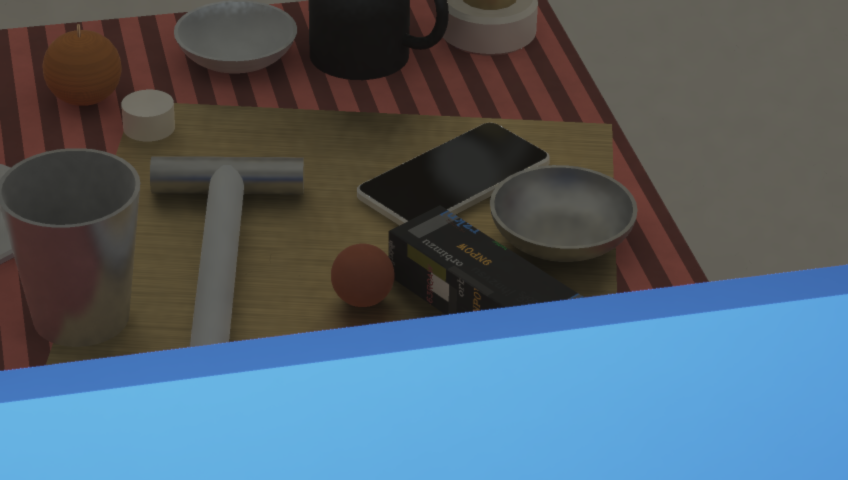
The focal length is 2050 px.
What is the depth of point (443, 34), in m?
1.612
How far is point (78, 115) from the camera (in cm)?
157.5
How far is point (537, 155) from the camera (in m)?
1.526
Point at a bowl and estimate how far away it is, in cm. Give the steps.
Location: (235, 35)
Edge pixels: (175, 36), (294, 36)
Size in the image = 294 - 175 = 119 px
Real size ≈ 9.5 cm
Distance = focal length * real size / size in the image = 2050 * 9.5 / 119 = 163.7 cm
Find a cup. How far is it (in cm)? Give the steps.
Location: (73, 258)
Edge pixels: (70, 148), (70, 346)
Size in the image = 346 - 148 = 198 px
Real size ≈ 13.0 cm
Distance = focal length * real size / size in the image = 2050 * 13.0 / 198 = 134.6 cm
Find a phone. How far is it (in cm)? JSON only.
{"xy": [451, 174], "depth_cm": 150.3}
